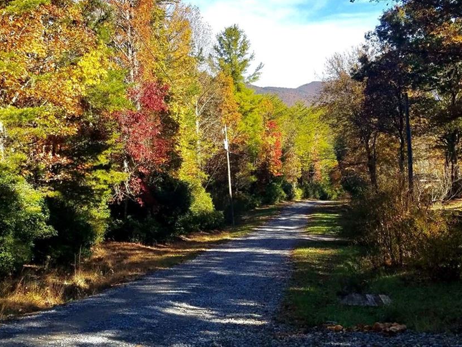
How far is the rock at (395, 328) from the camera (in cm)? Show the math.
Endpoints: (387, 328), (406, 329)
Actual size ≈ 31.2 cm
Size in pixels = √((406 − 387)² + (329 − 328)²) = 19 px
Focal length ≈ 420 px
Distance = focal length × actual size / size in pixels = 420 × 31.2 / 19 = 689.7 cm
